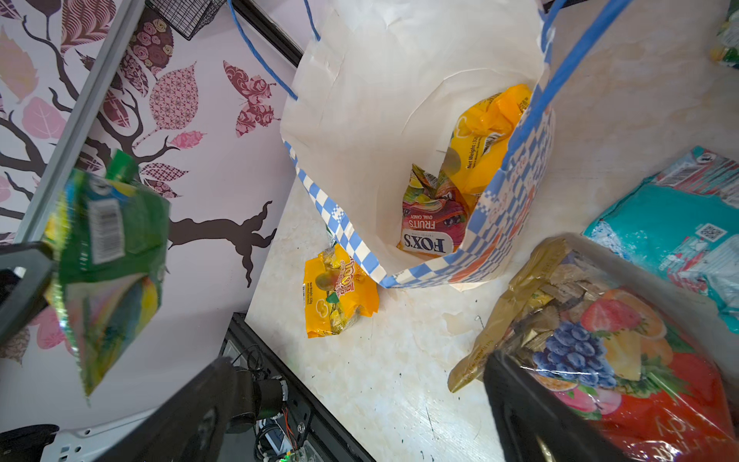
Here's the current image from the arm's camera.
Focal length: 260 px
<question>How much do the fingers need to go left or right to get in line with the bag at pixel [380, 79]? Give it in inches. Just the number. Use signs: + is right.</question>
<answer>1.0</answer>
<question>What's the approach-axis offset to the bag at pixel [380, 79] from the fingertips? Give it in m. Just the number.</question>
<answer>0.366</answer>
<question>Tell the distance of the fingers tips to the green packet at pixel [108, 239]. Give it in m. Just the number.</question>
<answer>0.181</answer>
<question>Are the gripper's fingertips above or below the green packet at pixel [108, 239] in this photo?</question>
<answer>below</answer>
